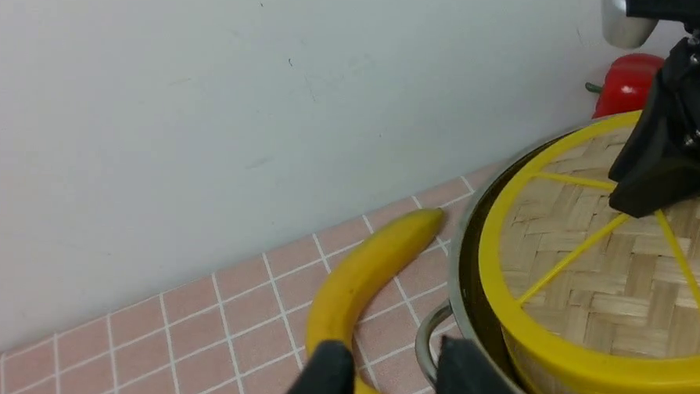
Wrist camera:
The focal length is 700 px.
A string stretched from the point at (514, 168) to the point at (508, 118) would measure eleven centimetres.
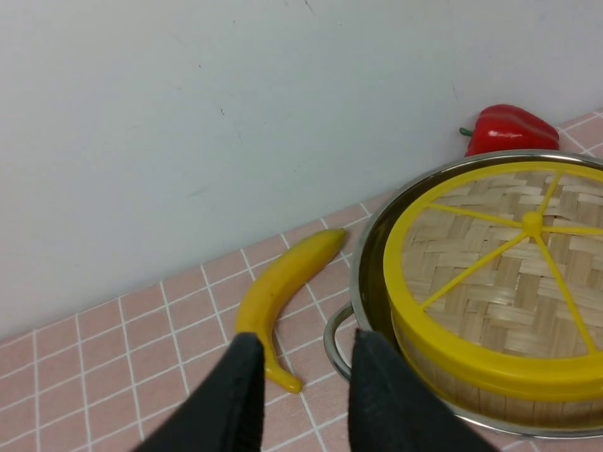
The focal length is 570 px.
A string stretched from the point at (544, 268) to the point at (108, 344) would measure forty-one centimetres.
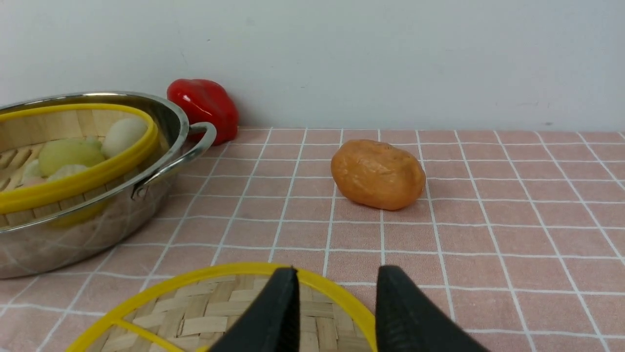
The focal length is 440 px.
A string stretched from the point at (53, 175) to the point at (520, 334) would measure forty centimetres.
